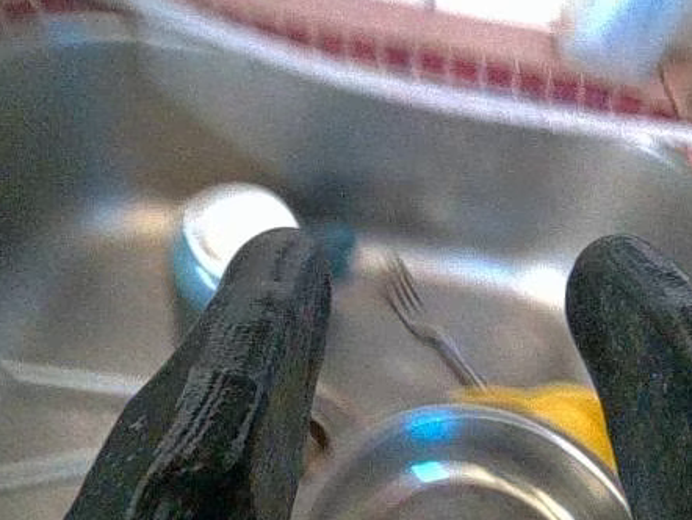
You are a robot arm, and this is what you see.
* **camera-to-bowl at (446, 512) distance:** 27 centimetres
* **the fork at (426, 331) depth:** 39 centimetres
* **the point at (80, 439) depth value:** 32 centimetres
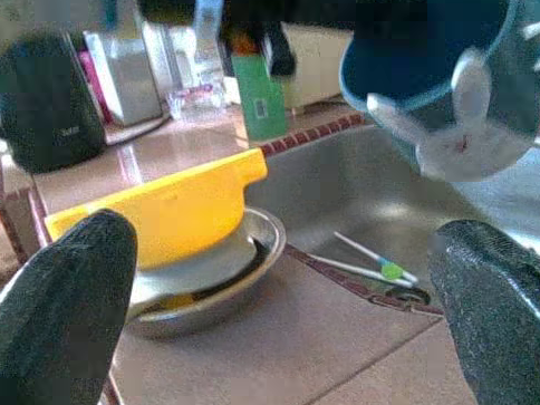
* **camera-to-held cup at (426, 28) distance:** 24 centimetres
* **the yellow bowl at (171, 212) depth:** 25 centimetres
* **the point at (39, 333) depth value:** 6 centimetres
